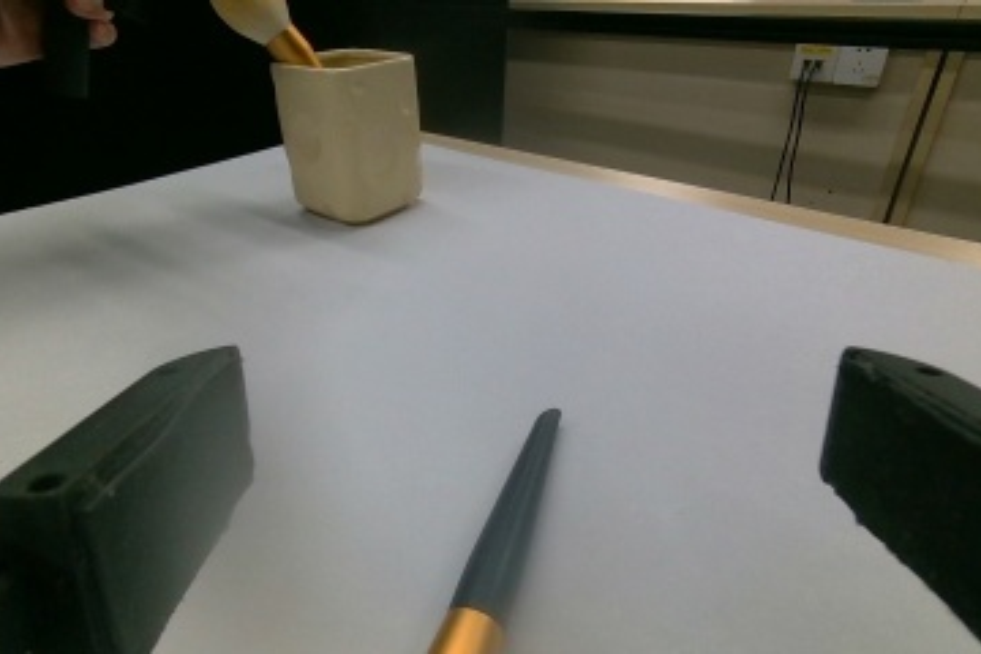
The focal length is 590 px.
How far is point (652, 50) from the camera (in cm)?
142.8
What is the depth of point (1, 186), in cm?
71.1
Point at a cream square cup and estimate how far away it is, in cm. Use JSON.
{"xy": [347, 102], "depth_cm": 38.6}
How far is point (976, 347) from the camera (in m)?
0.279
